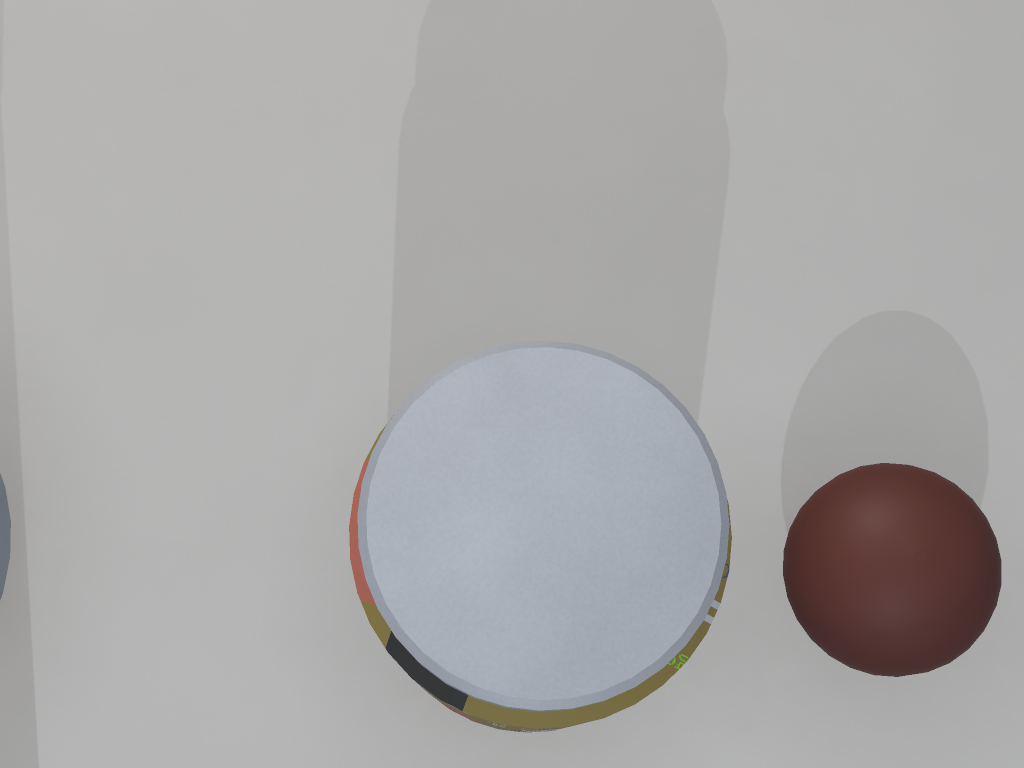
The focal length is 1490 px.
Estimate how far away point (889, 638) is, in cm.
37.6
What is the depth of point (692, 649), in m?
0.322
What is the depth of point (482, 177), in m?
0.454
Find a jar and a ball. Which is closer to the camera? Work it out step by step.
Jar: pixel (540, 536), depth ≈ 30.8 cm
Ball: pixel (892, 569), depth ≈ 37.1 cm
Comparison: 30.8 < 37.1
Closer: jar
